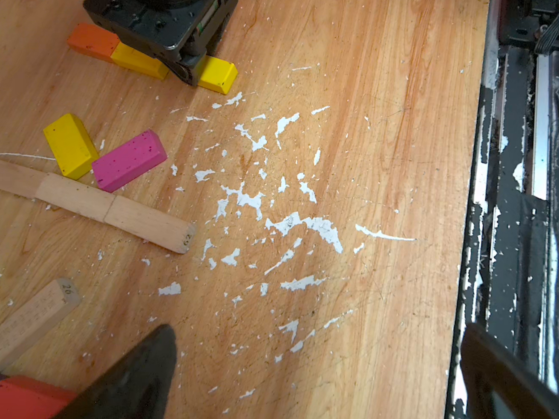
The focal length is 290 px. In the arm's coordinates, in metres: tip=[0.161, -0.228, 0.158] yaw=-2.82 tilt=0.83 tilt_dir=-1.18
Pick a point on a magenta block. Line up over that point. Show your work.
Magenta block: pixel (129, 159)
Going straight down, the gripper lands at: (331, 310)
Error right in the picture ≈ -0.185 m
Error up in the picture ≈ 0.122 m
Picture right, in the arm's axes = (cos(yaw), sin(yaw)) = (cos(-2.82), sin(-2.82)) = (-0.949, -0.316)
Picture up, in the arm's axes = (-sin(yaw), cos(yaw)) = (0.316, -0.949)
Move = error right * picture right + error up * picture up = -0.185 * (-0.949, -0.316) + 0.122 * (0.316, -0.949) = (0.214, -0.057) m
New position = tip + move = (0.161, -0.228) + (0.214, -0.057) = (0.375, -0.285) m
Length of the move = sqrt(0.214^2 + (-0.057)^2) = 0.221 m
Lined up before moving (within 0.02 m)? 0.221 >= 0.02, so no
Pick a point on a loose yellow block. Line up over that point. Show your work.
Loose yellow block: pixel (70, 144)
Going straight down, the gripper lands at: (331, 310)
Error right in the picture ≈ -0.249 m
Error up in the picture ≈ 0.138 m
Picture right, in the arm's axes = (cos(yaw), sin(yaw)) = (cos(-2.82), sin(-2.82)) = (-0.949, -0.316)
Picture up, in the arm's axes = (-sin(yaw), cos(yaw)) = (0.316, -0.949)
Move = error right * picture right + error up * picture up = -0.249 * (-0.949, -0.316) + 0.138 * (0.316, -0.949) = (0.280, -0.052) m
New position = tip + move = (0.161, -0.228) + (0.280, -0.052) = (0.441, -0.280) m
Length of the move = sqrt(0.280^2 + (-0.052)^2) = 0.285 m
Lined up before moving (within 0.02 m)? 0.285 >= 0.02, so no
